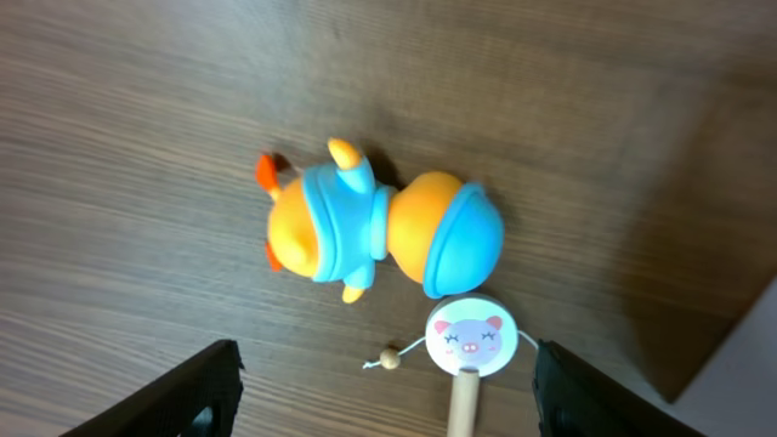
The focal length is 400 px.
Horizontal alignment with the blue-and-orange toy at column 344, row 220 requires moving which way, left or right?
left
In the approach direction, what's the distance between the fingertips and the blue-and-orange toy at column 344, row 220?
7.9 centimeters
